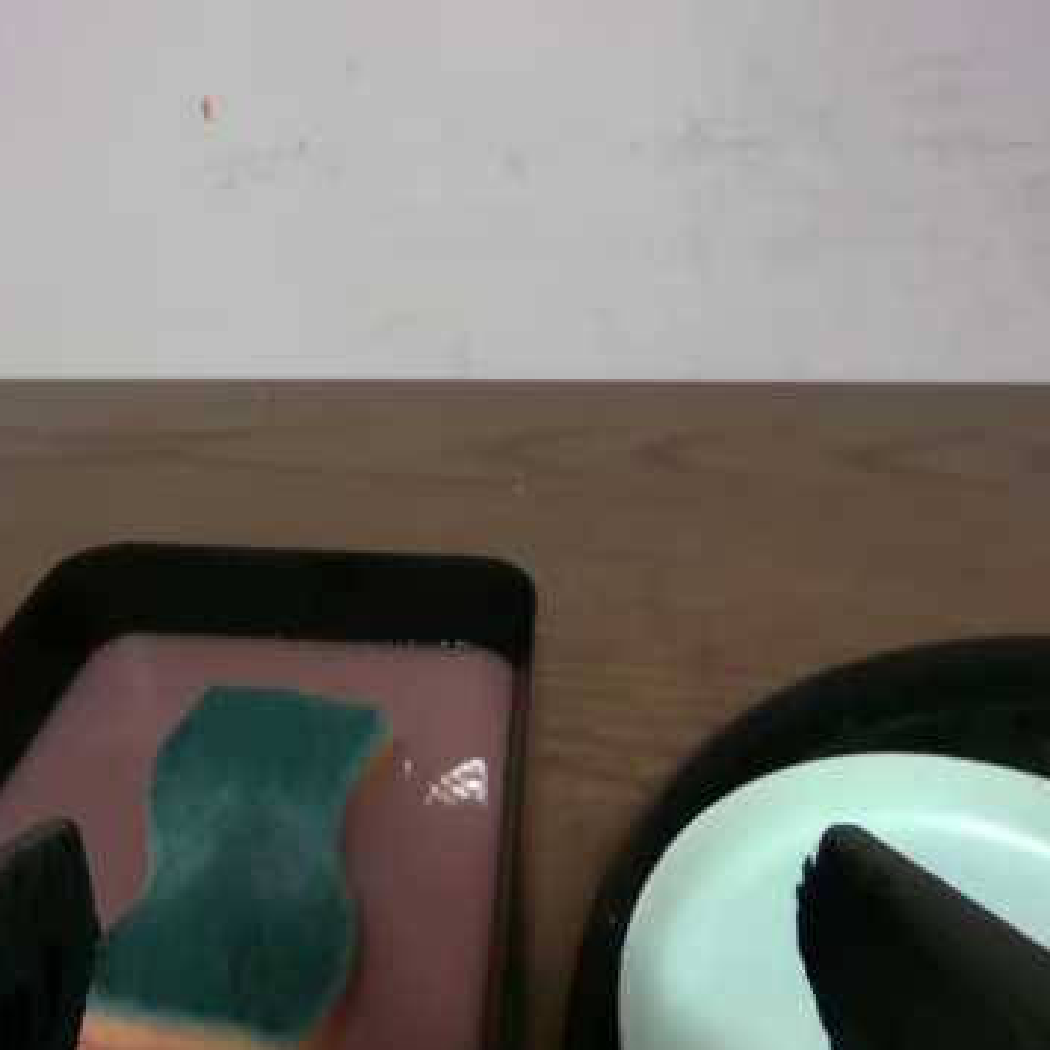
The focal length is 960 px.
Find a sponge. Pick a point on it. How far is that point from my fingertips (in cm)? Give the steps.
Where the fingertips would meet: pixel (439, 874), depth ≈ 9.5 cm
Sponge: pixel (226, 950), depth ≈ 23.7 cm
Forward = object depth − fingertip depth = 23.7 − 9.5 = 14.2 cm
Right of the fingertips ≈ -5.4 cm
Down from the fingertips ≈ 7.0 cm
Total distance = √(forward² + right² + down²) = √(14.2² + (-5.4)² + 7.0²) = 16.7 cm
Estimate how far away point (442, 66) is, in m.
0.513
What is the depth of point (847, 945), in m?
0.087
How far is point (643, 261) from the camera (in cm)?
56.1
